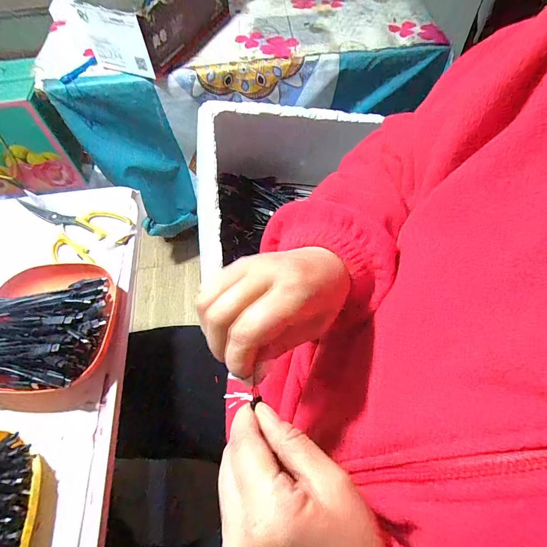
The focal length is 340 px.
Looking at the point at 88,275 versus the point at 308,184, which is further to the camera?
the point at 308,184

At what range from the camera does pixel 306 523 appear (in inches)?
6.17

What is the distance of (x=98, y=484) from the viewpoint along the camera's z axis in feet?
0.994

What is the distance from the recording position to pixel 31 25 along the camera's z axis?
67.3 centimetres

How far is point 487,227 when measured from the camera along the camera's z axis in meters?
0.218

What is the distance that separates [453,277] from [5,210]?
0.541 metres

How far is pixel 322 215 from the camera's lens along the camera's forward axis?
0.920ft

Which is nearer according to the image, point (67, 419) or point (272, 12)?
point (67, 419)

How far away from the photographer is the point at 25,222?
1.484ft

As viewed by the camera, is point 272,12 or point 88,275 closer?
point 88,275

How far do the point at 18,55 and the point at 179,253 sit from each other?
0.589 meters

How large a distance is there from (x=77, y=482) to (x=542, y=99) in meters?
0.452

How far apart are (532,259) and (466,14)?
131.0 cm

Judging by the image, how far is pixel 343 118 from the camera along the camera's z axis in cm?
59.8

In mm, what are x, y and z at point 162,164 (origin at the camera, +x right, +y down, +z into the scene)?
(-242, -238, 748)

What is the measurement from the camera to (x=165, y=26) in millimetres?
532

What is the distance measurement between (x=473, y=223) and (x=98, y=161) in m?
0.714

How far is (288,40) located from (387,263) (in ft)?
1.709

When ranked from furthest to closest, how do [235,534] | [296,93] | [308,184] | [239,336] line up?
[308,184] → [296,93] → [239,336] → [235,534]

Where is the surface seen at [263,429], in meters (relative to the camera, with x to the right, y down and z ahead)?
(-0.006, 0.092, 0.201)

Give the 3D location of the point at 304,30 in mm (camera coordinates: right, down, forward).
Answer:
(55, -430, 606)

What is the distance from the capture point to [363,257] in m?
0.269

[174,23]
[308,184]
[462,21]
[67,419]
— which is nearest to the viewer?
[67,419]
